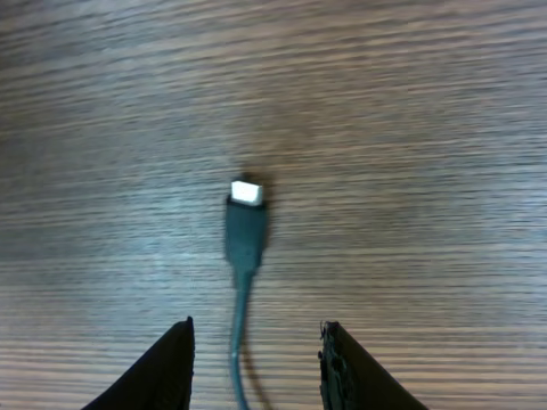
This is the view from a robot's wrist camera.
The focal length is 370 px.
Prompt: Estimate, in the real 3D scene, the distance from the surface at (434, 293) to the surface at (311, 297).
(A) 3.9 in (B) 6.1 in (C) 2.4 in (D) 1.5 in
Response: D

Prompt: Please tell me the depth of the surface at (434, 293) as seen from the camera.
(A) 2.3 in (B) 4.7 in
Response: B

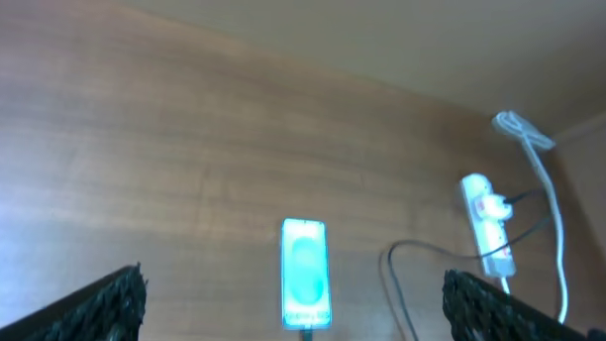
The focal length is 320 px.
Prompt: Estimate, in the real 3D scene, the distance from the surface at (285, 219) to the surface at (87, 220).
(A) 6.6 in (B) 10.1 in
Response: B

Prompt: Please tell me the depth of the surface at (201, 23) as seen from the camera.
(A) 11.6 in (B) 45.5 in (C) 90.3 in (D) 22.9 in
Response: D

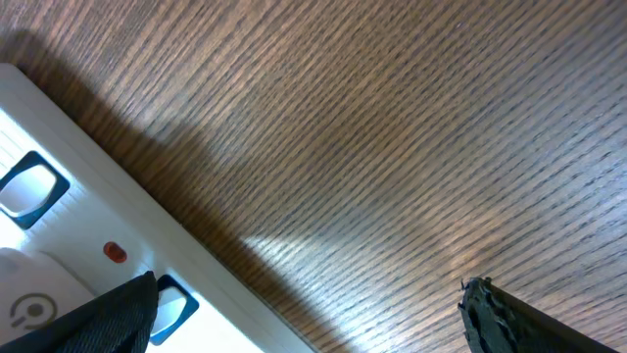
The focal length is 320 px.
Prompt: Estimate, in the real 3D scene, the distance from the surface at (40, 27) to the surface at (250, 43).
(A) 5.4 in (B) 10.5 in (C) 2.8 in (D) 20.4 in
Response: C

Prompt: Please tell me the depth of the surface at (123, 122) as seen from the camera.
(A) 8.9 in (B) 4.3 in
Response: B

